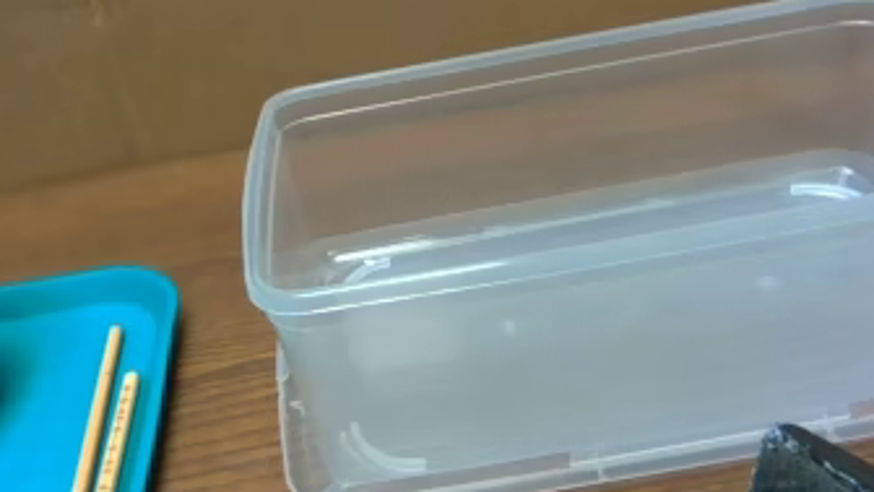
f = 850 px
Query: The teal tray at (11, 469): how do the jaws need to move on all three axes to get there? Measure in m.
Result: To get to the teal tray at (11, 469): 0.146 m to the left, 0.206 m down and 0.206 m forward.
